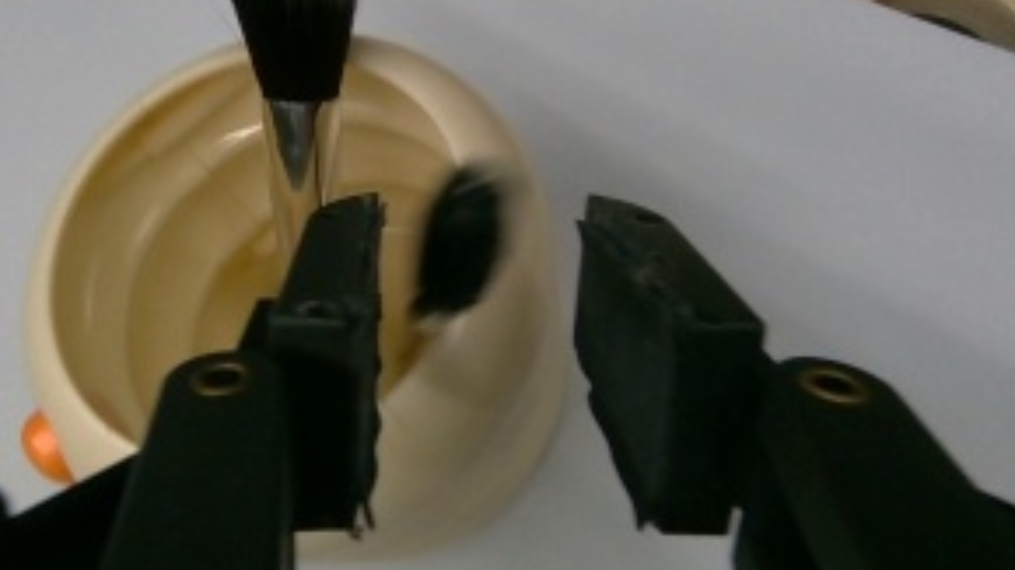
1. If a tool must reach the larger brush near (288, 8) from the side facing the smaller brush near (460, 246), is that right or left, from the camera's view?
Right.
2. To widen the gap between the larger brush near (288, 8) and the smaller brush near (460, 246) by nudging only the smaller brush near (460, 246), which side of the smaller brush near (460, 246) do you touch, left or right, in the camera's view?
Left.
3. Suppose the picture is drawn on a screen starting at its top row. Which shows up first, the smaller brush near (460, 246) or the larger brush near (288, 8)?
The larger brush.
